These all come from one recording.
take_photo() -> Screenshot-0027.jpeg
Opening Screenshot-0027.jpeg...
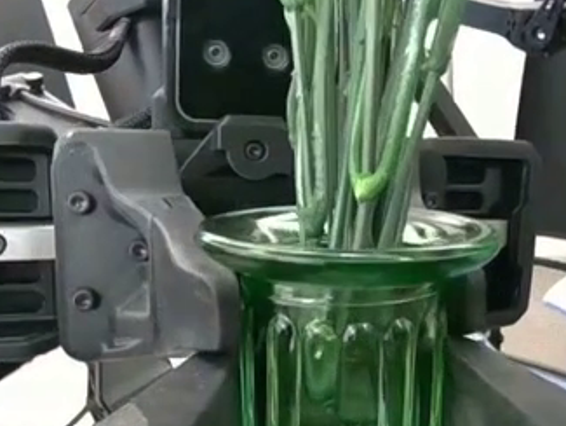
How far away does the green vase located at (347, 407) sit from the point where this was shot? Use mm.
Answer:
85 millimeters, roughly.
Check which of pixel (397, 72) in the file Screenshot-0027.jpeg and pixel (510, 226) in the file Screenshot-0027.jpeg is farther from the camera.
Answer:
Looks like pixel (510, 226) in the file Screenshot-0027.jpeg.
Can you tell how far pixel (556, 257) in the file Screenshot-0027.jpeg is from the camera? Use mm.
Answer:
About 2403 millimeters from the camera.
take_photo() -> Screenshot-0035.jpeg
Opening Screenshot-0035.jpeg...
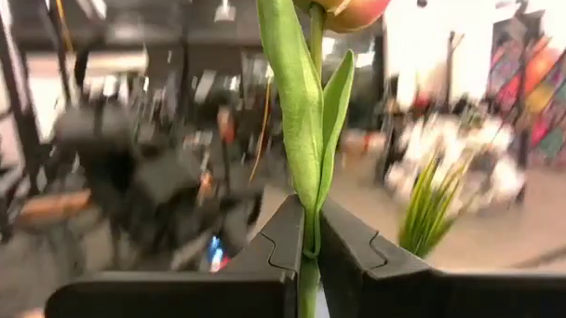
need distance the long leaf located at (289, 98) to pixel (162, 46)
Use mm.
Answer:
Straight line: 4291 millimeters.
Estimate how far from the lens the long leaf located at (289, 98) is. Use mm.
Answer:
Depth: 97 millimeters.
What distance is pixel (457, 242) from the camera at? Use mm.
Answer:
Close to 2277 millimeters.
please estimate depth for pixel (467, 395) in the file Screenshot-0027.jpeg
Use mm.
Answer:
It's roughly 84 millimeters from the lens.
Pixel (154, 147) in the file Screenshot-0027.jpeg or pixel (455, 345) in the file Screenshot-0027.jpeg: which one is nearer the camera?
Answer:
Pixel (455, 345) in the file Screenshot-0027.jpeg, I think.
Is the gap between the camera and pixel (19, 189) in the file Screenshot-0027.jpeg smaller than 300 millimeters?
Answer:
yes
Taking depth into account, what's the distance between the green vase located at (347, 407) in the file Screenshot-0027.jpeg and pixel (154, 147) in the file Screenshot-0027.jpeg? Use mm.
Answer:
Straight line: 79 millimeters.
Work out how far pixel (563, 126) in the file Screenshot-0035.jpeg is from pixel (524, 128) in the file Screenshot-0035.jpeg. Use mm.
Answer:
About 1468 millimeters, straight-line.
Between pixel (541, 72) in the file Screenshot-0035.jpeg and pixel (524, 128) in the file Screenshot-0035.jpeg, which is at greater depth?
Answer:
pixel (541, 72) in the file Screenshot-0035.jpeg
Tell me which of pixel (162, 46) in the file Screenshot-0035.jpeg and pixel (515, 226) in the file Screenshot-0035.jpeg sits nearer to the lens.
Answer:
Pixel (515, 226) in the file Screenshot-0035.jpeg sits closer.
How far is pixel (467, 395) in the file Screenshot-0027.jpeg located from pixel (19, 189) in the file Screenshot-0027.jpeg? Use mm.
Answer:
Roughly 115 millimeters in a straight line.
